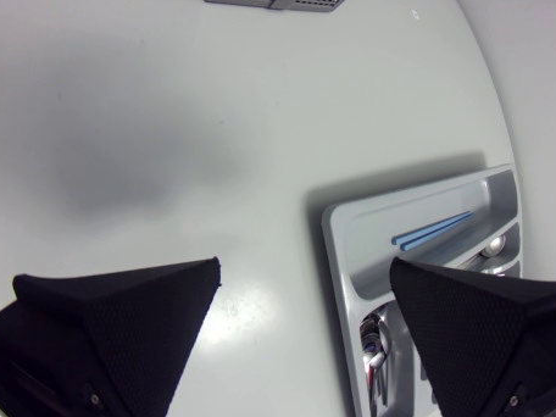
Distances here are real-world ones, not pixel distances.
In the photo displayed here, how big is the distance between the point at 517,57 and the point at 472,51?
12.2 centimetres

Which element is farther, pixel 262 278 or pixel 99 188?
pixel 262 278

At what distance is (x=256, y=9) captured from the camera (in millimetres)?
217

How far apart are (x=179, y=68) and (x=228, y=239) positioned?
0.14 meters

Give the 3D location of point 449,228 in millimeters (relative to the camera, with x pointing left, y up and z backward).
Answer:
(-217, -28, -305)

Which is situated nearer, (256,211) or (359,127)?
(256,211)

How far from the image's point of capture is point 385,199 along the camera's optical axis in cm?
21.5

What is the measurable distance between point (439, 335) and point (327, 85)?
0.24 metres

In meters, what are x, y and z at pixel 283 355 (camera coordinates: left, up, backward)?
(-0.002, -0.125, -0.214)

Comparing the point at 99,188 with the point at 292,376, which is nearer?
the point at 99,188

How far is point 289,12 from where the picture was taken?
23.1cm

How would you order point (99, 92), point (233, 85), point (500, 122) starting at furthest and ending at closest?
point (500, 122), point (233, 85), point (99, 92)

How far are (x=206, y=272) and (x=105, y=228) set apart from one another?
118 mm

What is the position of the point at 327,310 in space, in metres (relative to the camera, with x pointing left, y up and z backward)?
(-0.042, -0.091, -0.232)

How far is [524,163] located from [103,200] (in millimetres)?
737

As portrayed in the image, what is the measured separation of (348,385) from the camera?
239 millimetres

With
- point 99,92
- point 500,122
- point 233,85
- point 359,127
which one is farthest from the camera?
point 500,122

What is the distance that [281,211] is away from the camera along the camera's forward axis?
21.9 centimetres

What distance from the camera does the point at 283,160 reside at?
22.2 cm

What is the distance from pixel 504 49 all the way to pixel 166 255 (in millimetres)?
719

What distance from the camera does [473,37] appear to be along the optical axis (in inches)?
16.55

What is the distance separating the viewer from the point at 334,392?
0.760 feet

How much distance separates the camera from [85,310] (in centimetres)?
4.1
